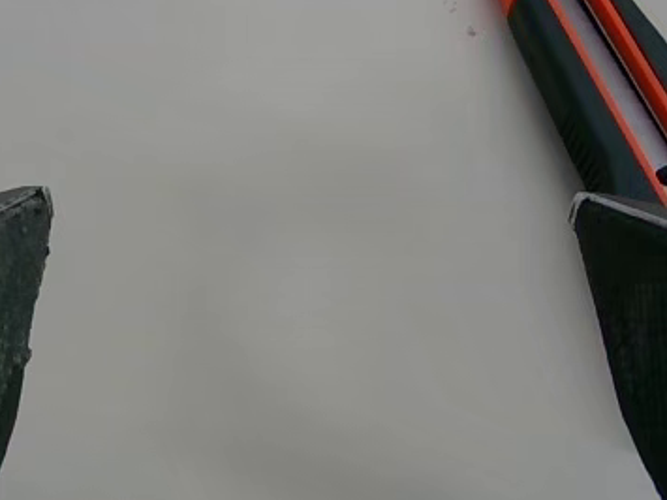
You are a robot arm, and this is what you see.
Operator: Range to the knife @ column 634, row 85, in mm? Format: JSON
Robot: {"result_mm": 201}
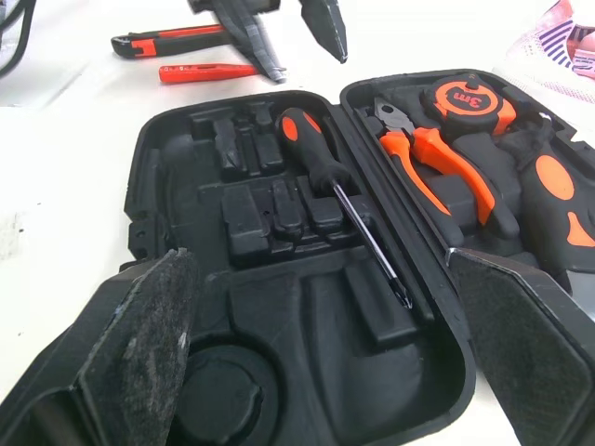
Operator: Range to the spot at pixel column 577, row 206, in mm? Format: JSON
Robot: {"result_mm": 193}
